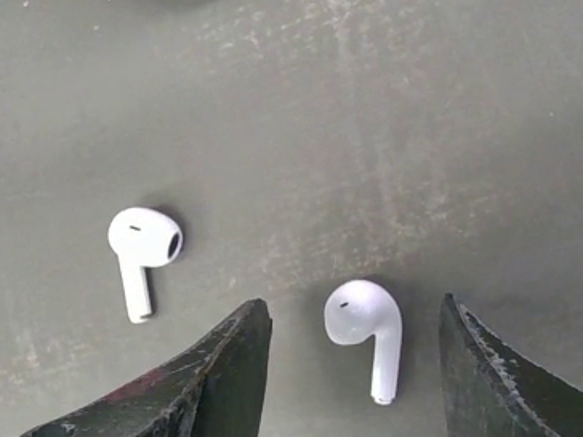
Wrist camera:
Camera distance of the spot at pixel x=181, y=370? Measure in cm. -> About 10.2cm from the camera.
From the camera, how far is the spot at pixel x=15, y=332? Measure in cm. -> Depth: 20.1cm.
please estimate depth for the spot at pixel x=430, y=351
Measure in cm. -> It's about 15.4cm away.
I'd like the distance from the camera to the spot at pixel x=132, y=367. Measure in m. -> It's roughly 0.186m from the lens.
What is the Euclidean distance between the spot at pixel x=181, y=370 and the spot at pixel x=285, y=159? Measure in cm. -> I'd say 7.8cm.
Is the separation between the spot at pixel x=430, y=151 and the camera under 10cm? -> no
